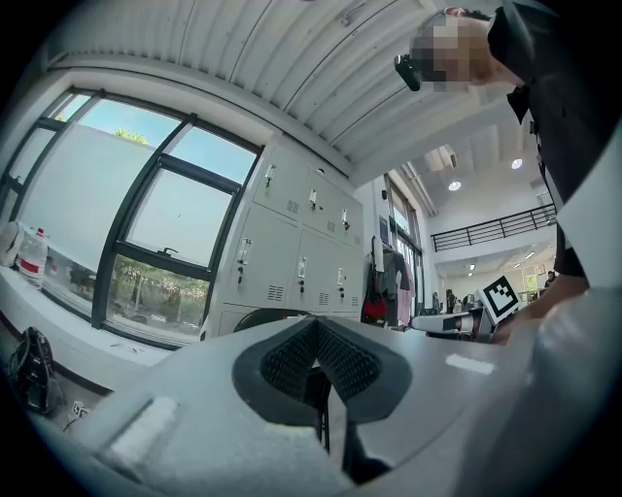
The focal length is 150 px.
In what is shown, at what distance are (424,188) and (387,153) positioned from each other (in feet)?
16.46

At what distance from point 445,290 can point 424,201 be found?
4431mm

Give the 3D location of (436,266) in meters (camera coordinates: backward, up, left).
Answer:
(-5.621, -1.014, -5.810)

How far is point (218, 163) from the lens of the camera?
1243 mm

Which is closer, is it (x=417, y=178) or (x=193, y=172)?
(x=193, y=172)

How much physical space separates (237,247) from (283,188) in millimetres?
390

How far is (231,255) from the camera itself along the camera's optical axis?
0.53 meters

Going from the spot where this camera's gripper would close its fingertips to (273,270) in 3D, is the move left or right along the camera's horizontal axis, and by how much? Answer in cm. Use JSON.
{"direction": "left", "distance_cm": 18.0}

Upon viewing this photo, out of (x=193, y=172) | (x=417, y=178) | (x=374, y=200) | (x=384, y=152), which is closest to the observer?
(x=193, y=172)

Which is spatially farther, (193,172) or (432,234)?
(432,234)

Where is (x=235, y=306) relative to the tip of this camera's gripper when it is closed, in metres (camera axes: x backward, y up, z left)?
(-0.386, -0.181, 0.300)

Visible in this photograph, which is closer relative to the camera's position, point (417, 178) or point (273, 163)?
point (273, 163)

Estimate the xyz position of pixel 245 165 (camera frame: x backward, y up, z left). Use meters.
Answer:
(-1.437, 0.890, 0.750)

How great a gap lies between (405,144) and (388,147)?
0.25 metres

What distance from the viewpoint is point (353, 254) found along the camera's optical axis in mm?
1013

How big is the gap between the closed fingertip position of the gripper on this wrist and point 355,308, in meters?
0.94

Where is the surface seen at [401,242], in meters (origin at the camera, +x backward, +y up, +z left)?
(-3.825, 0.077, -2.557)

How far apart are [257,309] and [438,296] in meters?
7.61

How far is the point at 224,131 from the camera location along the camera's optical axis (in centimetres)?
128.5

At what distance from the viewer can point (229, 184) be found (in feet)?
4.05

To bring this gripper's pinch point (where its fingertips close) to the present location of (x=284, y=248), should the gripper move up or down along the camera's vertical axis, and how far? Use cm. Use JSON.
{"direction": "up", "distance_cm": 3.9}

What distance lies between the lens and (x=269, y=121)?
1.31m

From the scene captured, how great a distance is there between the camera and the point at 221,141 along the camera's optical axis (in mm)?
1293

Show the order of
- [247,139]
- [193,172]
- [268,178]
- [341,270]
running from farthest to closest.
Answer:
[247,139] → [193,172] → [341,270] → [268,178]

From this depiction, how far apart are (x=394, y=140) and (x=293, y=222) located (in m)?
1.80

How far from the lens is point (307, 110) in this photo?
132.5 centimetres

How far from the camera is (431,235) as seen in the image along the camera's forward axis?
237.05 inches
